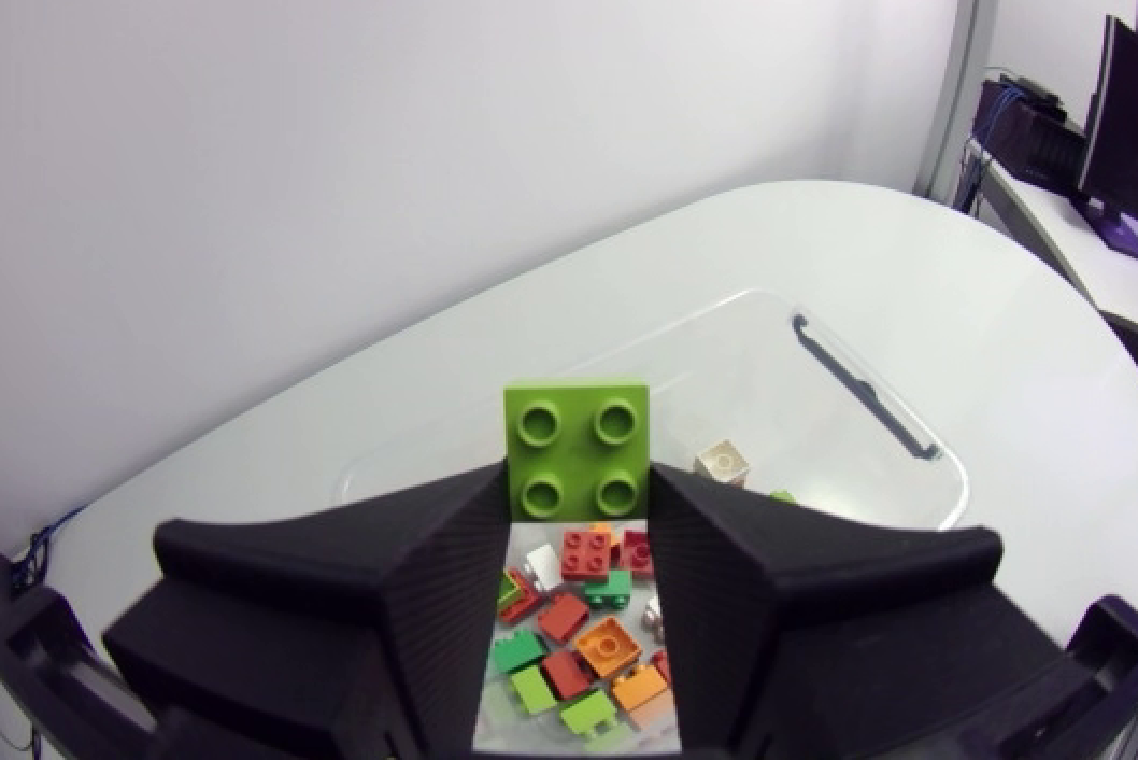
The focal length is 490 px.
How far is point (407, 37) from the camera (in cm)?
36.1
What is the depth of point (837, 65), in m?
0.709
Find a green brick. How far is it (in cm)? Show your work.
Location: (579, 448)
Endpoints: (506, 449), (648, 449)
Size in pixels = 648 − 506 = 142 px
True size ≈ 3.1 cm
Depth = focal length × true size ÷ size in pixels = 490 × 3.1 ÷ 142 = 10.7 cm
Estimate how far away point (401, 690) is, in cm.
4.3
